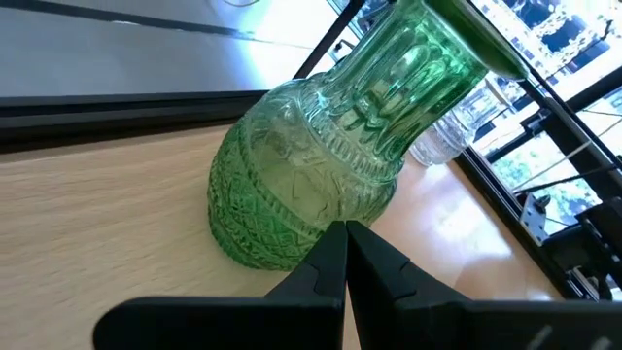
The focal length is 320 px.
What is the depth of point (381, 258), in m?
0.08
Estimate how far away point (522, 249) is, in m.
0.51
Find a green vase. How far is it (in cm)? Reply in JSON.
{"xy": [307, 163], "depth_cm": 11.1}
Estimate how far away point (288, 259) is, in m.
0.13
